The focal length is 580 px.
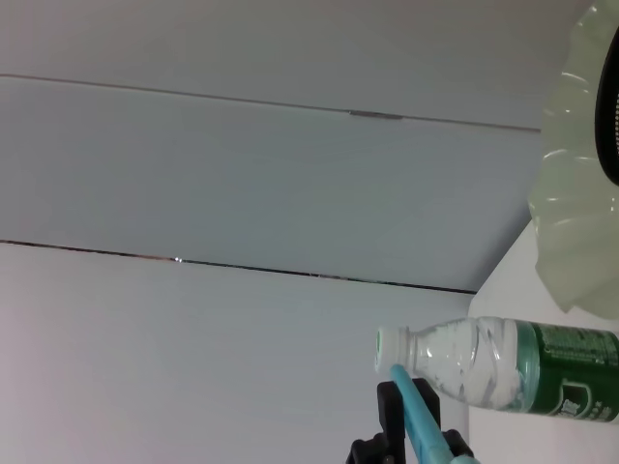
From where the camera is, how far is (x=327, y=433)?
801 mm

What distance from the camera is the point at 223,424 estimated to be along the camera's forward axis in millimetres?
802

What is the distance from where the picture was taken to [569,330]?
14.98 inches

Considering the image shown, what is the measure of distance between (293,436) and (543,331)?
504 mm

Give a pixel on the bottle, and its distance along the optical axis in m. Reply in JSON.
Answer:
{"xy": [493, 372], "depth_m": 0.364}

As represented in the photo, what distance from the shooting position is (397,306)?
87.4cm

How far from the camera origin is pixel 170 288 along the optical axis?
0.875m

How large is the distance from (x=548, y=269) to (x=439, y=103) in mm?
175

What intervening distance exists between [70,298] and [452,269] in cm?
55.3

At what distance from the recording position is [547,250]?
0.446 meters

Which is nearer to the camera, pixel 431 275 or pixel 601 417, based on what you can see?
pixel 601 417

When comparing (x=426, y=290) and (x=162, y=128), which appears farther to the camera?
(x=426, y=290)

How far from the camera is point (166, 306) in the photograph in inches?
34.00

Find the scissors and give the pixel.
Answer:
(421, 420)

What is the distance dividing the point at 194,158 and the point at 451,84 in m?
0.286

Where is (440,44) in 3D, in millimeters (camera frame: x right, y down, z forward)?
(97, -146, 456)

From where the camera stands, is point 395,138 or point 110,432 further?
point 110,432

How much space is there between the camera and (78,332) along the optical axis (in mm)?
846

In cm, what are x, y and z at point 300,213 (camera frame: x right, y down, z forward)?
(-1.9, -2.5, 71.9)
